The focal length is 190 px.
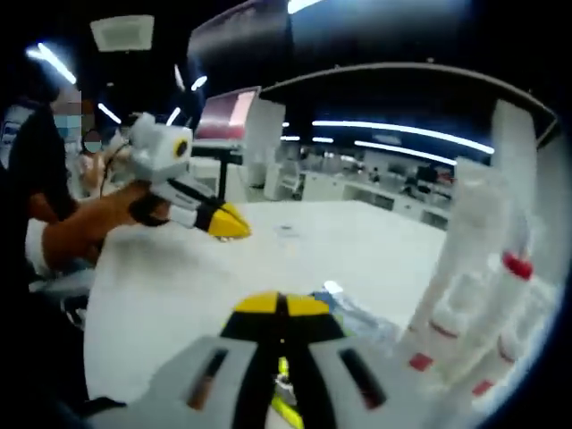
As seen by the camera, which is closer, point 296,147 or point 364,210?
point 364,210

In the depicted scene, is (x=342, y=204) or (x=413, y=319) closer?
(x=413, y=319)

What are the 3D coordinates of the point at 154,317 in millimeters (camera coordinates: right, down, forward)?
(-126, 103, 127)

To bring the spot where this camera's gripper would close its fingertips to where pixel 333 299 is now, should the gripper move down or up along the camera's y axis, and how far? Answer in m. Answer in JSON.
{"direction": "down", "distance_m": 0.053}

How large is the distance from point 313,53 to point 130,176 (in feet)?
10.481

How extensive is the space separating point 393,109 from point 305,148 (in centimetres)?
272.9

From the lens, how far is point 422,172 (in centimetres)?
381.9

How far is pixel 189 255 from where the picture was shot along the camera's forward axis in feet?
0.832

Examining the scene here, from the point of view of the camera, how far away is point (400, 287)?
0.243 meters

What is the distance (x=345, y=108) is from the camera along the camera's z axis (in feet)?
13.684

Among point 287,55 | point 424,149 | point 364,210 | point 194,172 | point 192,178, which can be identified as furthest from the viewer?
point 424,149

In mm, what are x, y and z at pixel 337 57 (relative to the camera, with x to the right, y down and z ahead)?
(827, -2375, 2077)

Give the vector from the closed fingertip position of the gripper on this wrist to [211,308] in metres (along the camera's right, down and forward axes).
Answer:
(-0.086, 0.046, 0.037)

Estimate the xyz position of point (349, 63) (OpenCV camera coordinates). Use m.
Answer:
(1.035, -2.325, 2.111)

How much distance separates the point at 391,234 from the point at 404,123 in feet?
14.772

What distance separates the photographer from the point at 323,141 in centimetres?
494.8

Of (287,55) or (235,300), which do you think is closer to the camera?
(235,300)

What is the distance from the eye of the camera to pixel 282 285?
22.8 cm

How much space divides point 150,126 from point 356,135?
5.275m

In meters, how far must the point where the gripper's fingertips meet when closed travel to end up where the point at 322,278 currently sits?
0.143

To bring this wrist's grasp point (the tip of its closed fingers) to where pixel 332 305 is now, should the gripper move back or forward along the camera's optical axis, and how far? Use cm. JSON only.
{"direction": "forward", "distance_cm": 6.7}

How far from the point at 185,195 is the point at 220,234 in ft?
0.211

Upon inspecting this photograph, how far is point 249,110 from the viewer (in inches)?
23.36

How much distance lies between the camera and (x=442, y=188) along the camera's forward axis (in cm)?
342.8

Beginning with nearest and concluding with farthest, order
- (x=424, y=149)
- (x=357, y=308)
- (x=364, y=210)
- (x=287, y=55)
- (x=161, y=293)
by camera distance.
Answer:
(x=161, y=293), (x=357, y=308), (x=364, y=210), (x=287, y=55), (x=424, y=149)

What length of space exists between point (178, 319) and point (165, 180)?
0.530 ft

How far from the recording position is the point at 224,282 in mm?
212
